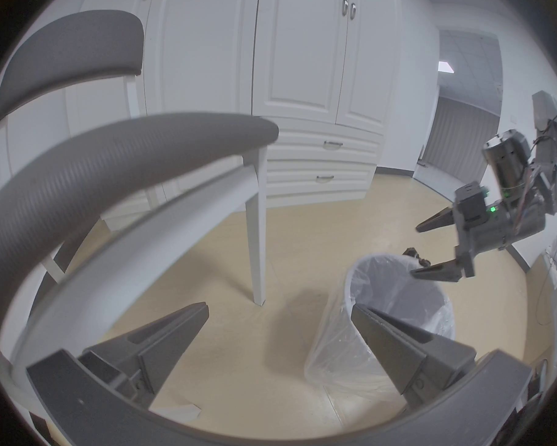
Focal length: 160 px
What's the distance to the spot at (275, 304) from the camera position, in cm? 42.7cm.
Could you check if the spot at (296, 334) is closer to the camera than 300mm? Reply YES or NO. NO.
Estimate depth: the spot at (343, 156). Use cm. Approximately 77.3cm.
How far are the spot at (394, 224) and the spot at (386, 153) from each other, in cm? 124.1cm or so.
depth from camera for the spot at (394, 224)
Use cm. Depth: 81.9cm.
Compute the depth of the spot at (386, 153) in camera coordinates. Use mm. Maybe 1552mm.
